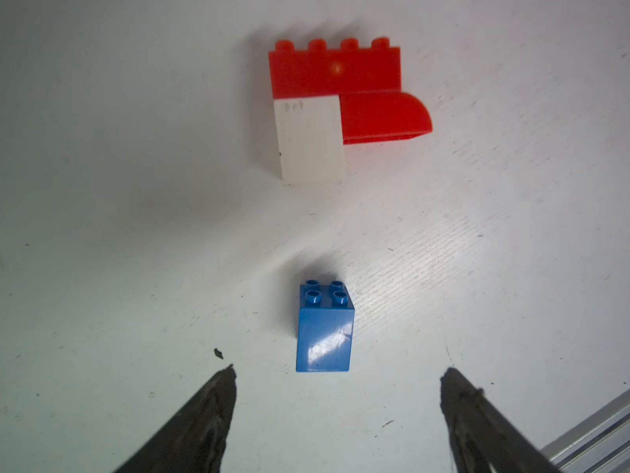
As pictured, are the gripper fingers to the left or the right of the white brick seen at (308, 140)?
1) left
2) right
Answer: 2)
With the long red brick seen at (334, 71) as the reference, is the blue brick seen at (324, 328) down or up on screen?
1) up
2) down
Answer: 2)
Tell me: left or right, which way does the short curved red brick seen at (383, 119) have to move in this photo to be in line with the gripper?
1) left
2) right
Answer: 1)
